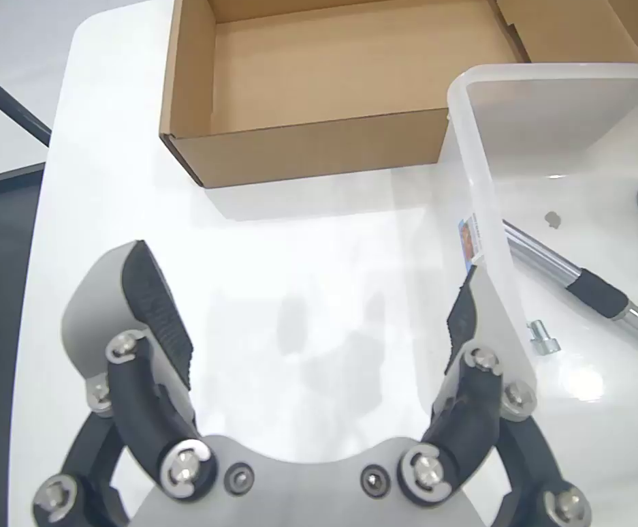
- please estimate depth for the tray wall at x=479, y=152
Measure in centimetres.
- about 15.8 cm
- Please report the distance between the lens and the bolt at x=543, y=339. Measure in centimetres.
- about 21.9 cm
- What is the distance between the camera and the rod at x=604, y=296 in centimetres?
- about 21.5 cm
- Find the depth of the spot at pixel x=335, y=357. Measure in centimetres.
- about 22.6 cm
- How far is the spot at pixel x=286, y=442 from me, looking through this camera in centimetres?
- about 21.4 cm
